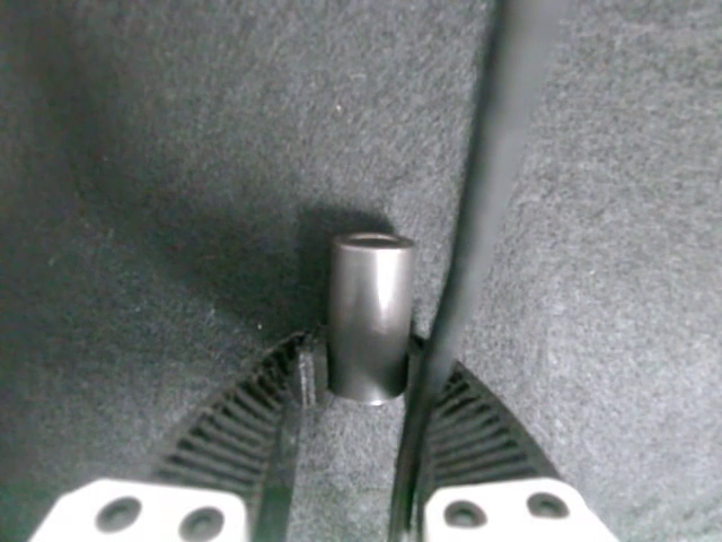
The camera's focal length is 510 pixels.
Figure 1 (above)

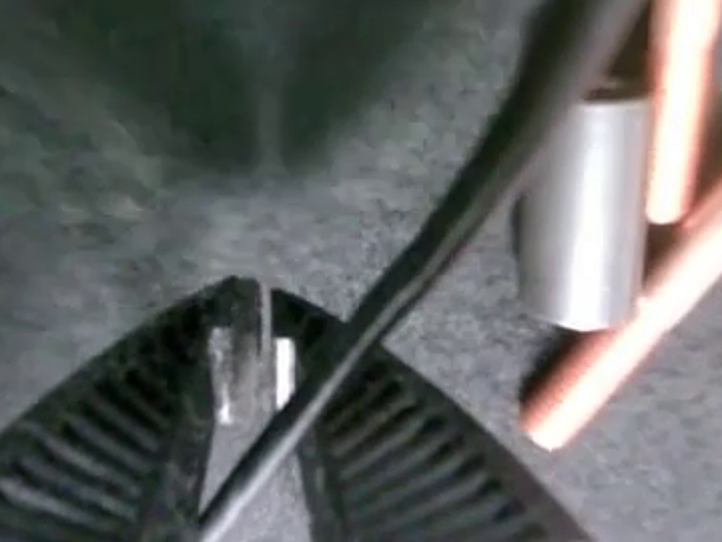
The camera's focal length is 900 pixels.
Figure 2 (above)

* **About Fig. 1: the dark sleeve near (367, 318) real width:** 22 mm
